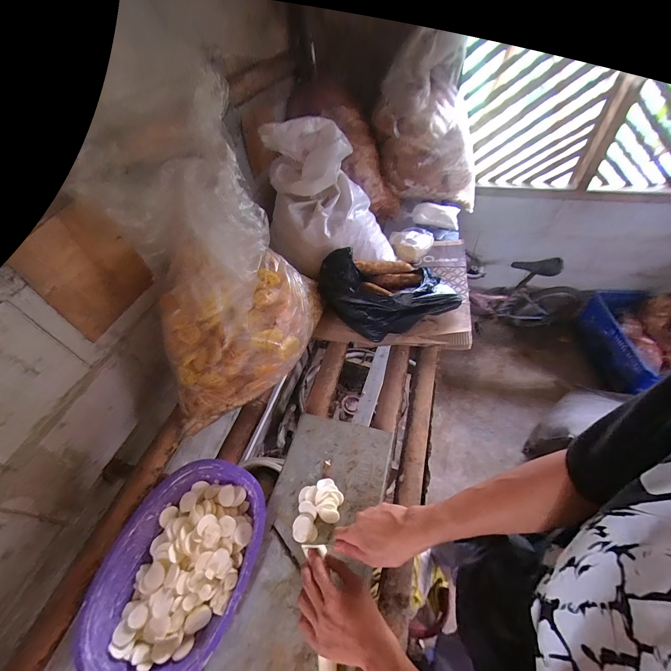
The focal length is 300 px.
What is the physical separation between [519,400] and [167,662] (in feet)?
5.776

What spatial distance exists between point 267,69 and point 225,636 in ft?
4.808

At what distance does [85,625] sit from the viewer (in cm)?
43.0

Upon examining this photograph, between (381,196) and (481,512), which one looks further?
(381,196)

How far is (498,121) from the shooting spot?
4.088ft

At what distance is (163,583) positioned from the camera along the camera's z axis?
1.628ft

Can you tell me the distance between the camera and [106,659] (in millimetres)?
428

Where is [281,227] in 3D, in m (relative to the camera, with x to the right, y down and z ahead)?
(-0.147, -0.295, 0.829)

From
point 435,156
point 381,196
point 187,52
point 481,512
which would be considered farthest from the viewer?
point 381,196

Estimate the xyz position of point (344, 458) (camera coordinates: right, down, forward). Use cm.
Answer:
(1.9, 24.6, 60.7)

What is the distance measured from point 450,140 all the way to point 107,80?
3.185 ft

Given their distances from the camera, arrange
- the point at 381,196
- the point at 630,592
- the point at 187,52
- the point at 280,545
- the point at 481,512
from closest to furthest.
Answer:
the point at 630,592, the point at 481,512, the point at 280,545, the point at 187,52, the point at 381,196

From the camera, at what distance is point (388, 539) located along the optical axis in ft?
1.378

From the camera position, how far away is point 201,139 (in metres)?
0.471

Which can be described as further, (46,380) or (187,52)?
(187,52)

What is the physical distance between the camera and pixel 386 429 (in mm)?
644

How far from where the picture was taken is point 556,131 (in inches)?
49.74

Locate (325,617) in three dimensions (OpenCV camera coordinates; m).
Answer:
(-0.013, 0.378, 0.406)

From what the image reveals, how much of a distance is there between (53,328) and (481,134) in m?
1.560

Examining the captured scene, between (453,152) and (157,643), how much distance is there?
143.9cm

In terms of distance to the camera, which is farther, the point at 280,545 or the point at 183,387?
the point at 183,387

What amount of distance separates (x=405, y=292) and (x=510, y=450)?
118.8 cm

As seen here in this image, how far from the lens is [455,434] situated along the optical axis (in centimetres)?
155.2
